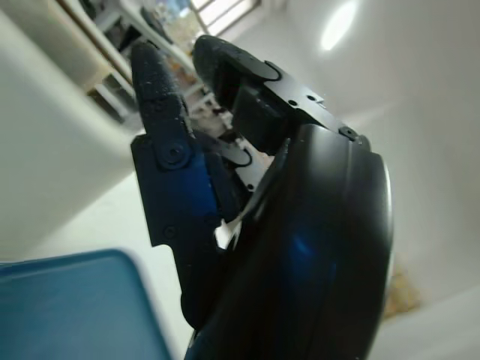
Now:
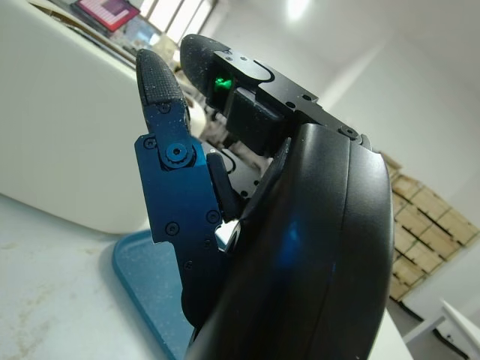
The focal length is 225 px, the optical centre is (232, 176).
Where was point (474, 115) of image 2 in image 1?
[436, 220]
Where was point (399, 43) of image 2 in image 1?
[393, 132]
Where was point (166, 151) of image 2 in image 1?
moved
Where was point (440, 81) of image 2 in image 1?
[417, 178]
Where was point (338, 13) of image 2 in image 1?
[351, 85]
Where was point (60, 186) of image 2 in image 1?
out of view
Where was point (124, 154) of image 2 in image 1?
[28, 199]
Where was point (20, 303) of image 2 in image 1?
out of view
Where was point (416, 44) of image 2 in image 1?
[407, 139]
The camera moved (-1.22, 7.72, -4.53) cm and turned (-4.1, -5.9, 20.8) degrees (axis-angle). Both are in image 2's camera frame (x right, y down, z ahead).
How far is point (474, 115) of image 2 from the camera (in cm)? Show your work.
In image 1: (436, 220)
Lens distortion: too large to triangulate
Estimated depth ~ 248.9 cm
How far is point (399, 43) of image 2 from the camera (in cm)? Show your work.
In image 1: (393, 132)
Lens distortion: small
With the camera's turn undone = (393, 132) rotated by (4.1, 5.9, -20.8) degrees = (403, 46)
Disparity in x = 403 - 399 = 4 px, too small to triangulate
Estimated depth ~ 265.9 cm
